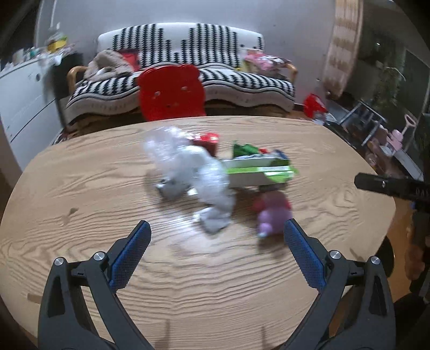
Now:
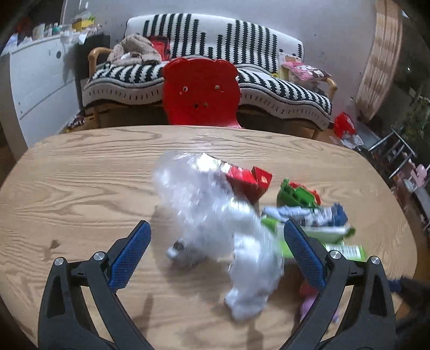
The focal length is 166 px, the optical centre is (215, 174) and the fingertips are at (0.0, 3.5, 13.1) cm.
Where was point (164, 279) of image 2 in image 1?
[156, 210]
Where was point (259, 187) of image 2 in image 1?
[212, 144]
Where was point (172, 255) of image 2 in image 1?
[159, 187]
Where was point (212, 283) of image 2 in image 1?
[190, 207]
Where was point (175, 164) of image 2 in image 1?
[157, 133]
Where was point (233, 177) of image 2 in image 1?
[196, 139]
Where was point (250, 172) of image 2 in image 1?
[205, 136]
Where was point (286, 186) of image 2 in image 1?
[235, 145]
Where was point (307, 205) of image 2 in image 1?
[253, 154]
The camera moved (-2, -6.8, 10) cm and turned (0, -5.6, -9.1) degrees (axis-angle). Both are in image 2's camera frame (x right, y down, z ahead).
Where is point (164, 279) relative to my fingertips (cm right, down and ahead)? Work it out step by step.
Match in image 1: (156, 210)
Lens distortion: too large to triangulate
Depth ≈ 14.1 cm
Right of the camera ≈ -5.4 cm
Down from the camera ≈ 10.9 cm
From the fingertips = (right, down, depth) − fingertips = (-5.4, 10.9, 14.1) − (0.0, 3.5, 13.1) = (-5.4, 7.4, 1.0) cm
Is that point where the fingertips would close? no
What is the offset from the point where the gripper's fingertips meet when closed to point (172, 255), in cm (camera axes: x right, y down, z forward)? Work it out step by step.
Match in image 1: (159, 187)
Lens distortion: too large to triangulate
Depth ≈ 13.8 cm
Right of the camera ≈ -4.1 cm
Down from the camera ≈ 7.6 cm
From the fingertips = (right, down, depth) − fingertips = (-4.1, 7.6, 13.8) − (0.0, 3.5, 13.1) = (-4.1, 4.1, 0.7) cm
Is that point where the fingertips would close? no
